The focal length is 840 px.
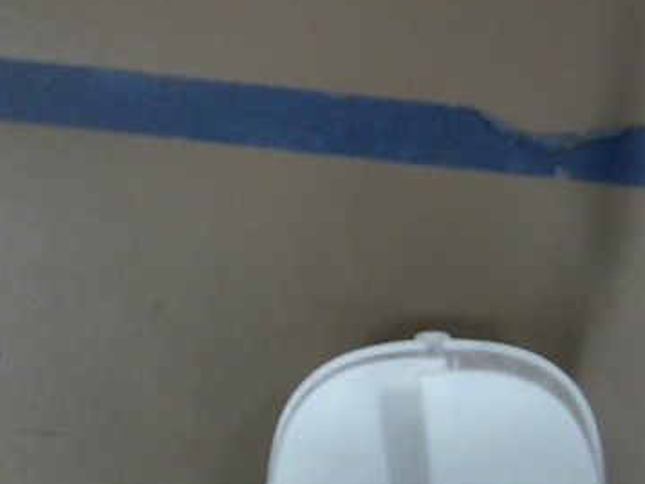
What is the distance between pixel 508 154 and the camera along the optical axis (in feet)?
0.45

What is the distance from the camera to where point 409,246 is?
0.14 metres

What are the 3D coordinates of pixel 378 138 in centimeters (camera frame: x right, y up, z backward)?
(0.9, 1.7, -13.8)

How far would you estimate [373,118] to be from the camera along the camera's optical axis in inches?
5.39

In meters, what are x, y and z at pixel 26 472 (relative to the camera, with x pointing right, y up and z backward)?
(-0.055, -0.043, -0.157)

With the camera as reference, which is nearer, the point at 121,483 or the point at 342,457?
the point at 342,457

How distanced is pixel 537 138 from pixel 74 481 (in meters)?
0.10

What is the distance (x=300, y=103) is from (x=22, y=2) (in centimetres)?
4.7

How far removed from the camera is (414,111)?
13.6 cm

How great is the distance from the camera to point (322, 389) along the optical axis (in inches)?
5.27

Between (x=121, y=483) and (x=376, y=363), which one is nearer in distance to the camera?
(x=376, y=363)

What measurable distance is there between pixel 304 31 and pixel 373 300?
46 millimetres

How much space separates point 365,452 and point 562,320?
1.61 inches

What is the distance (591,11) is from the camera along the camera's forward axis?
131mm

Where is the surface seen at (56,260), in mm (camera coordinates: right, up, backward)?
(-46, -3, -147)

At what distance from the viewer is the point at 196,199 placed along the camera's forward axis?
14.2cm

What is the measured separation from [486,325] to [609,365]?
23mm

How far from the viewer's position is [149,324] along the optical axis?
14.8 centimetres

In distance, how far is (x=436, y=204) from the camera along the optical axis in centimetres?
13.9

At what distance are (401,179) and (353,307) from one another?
0.02 m
